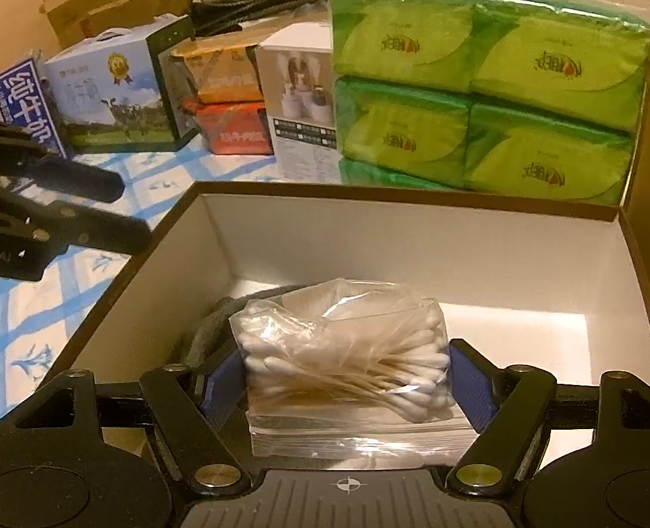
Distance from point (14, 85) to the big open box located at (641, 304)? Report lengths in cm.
91.2 cm
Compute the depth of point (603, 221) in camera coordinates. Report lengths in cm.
27.3 cm
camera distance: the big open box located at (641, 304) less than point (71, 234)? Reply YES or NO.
NO
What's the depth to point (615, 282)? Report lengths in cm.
26.9 cm
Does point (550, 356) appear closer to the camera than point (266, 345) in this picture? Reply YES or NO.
NO
